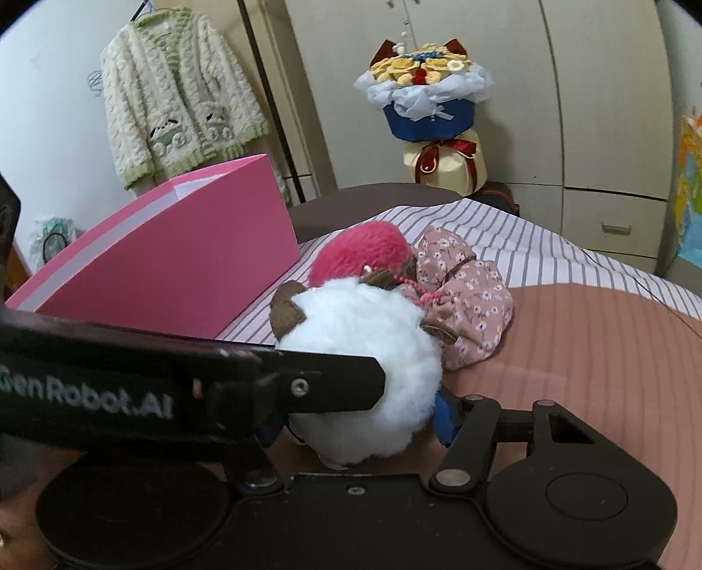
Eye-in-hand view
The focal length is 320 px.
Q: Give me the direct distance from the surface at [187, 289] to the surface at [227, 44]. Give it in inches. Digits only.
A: 46.1
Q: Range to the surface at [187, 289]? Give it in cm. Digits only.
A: 21.9
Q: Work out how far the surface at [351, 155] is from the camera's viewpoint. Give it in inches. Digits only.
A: 36.8
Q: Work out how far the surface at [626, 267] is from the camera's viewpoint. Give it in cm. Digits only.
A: 22.6
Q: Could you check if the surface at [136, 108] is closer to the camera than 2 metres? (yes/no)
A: Yes.
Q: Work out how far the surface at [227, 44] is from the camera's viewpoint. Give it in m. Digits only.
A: 0.820
